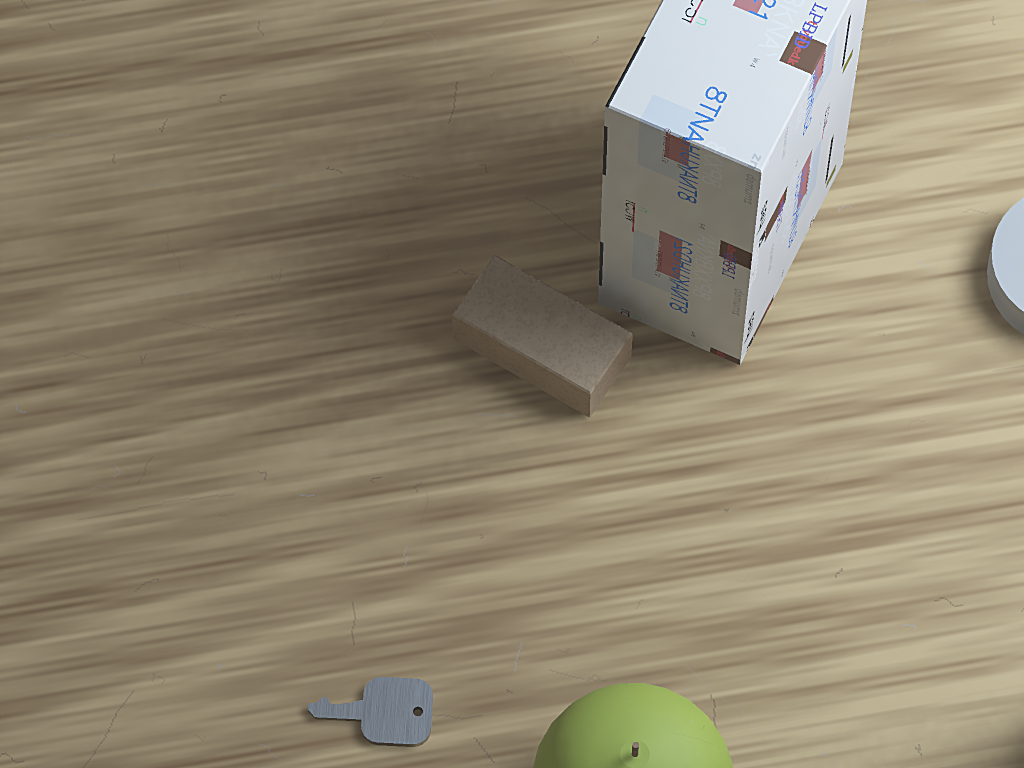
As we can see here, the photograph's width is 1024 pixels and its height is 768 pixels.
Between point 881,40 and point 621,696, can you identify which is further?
point 881,40

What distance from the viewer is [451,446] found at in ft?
5.457

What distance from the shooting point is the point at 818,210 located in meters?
1.705

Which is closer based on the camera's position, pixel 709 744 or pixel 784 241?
pixel 709 744

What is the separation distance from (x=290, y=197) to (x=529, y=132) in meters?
0.104

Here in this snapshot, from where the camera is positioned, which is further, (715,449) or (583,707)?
(715,449)

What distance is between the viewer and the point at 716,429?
166.6cm

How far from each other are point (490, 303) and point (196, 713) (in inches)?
8.00

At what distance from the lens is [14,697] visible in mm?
1620

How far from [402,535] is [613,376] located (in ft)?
0.353

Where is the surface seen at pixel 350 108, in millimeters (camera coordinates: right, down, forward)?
(-68, -115, 1726)

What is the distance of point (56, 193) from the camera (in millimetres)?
1711

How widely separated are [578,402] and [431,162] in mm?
129

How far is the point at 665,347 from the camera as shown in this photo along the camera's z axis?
168.1 centimetres

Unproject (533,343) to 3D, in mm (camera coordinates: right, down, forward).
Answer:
(9, -16, 1655)

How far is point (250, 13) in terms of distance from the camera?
1.745 m

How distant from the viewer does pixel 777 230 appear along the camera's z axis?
1.618 metres
